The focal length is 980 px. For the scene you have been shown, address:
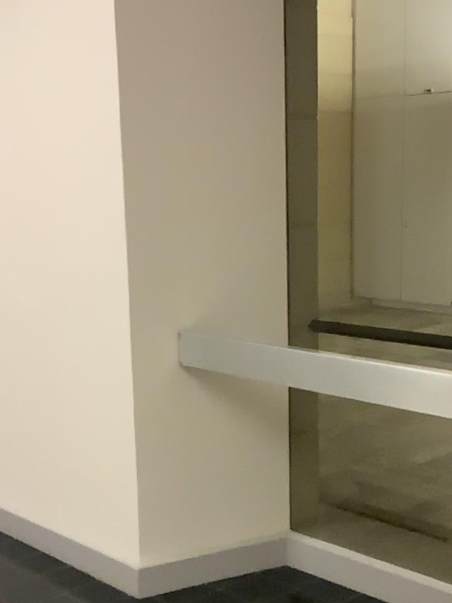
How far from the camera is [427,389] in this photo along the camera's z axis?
2.70 m

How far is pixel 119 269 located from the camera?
134 inches

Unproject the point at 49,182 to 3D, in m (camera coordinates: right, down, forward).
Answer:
(-0.65, -0.44, 3.70)

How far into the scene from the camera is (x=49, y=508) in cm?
394

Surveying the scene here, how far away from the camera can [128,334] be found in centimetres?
342

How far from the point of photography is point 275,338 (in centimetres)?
362

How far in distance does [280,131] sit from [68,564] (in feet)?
5.99

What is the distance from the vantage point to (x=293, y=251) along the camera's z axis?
362cm

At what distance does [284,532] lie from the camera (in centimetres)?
381

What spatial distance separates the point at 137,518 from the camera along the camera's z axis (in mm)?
3494

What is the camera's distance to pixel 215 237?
3.54 meters

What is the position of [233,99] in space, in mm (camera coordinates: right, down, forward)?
(29, -707, 3507)

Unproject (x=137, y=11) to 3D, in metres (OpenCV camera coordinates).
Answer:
(-0.29, -0.95, 3.31)
